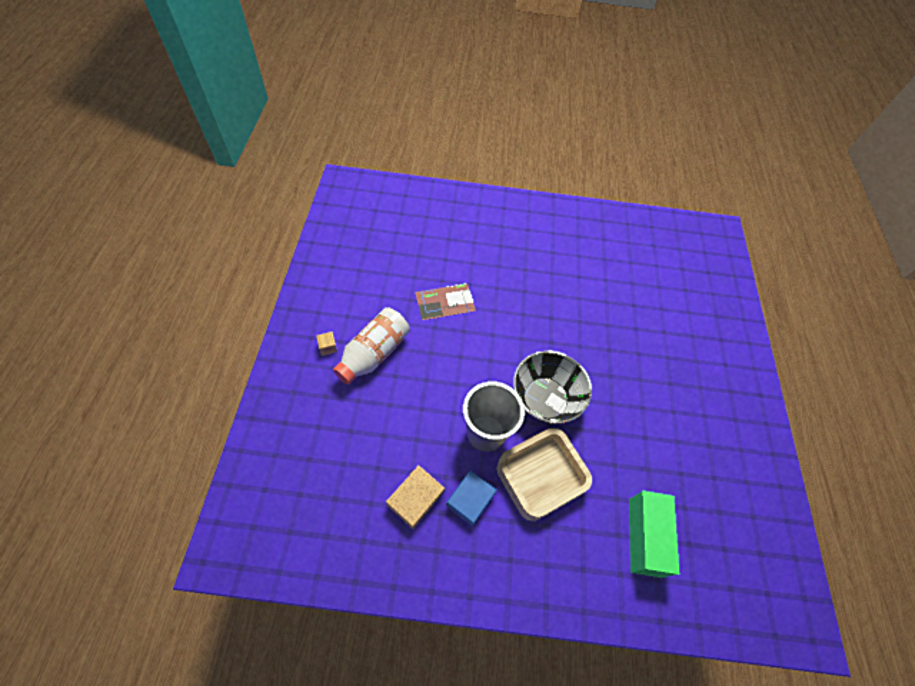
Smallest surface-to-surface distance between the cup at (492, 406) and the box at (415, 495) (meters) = 0.069 m
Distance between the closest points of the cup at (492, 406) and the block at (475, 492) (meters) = 0.033 m
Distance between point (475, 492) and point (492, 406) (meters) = 0.114 m
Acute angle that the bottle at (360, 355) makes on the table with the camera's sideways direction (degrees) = 53 deg
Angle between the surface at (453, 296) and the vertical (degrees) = 90 deg
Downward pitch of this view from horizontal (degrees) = 60 deg
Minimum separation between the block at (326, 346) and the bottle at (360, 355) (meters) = 0.018 m
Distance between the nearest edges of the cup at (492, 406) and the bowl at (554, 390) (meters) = 0.018 m
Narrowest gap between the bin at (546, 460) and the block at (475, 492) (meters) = 0.017 m
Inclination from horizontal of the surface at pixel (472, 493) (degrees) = 0 deg
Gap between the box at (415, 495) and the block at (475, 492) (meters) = 0.012 m
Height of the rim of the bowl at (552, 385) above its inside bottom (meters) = 0.042 m
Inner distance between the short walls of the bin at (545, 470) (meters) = 0.084 m
